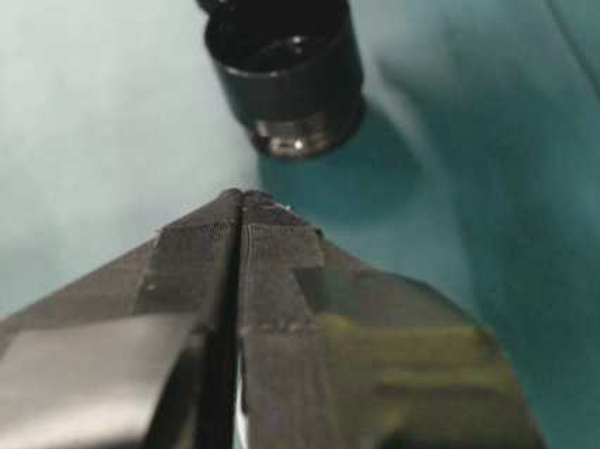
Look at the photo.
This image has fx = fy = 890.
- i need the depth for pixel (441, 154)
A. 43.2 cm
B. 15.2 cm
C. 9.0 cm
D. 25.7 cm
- A. 43.2 cm
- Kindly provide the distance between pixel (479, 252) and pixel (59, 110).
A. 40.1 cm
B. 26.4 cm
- B. 26.4 cm
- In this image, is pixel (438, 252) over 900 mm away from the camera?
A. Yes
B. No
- B. No
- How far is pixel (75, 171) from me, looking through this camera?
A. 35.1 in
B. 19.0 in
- B. 19.0 in
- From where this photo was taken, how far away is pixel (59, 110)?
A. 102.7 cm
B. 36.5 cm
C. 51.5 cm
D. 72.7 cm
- C. 51.5 cm
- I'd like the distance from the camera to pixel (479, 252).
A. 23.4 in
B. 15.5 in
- B. 15.5 in
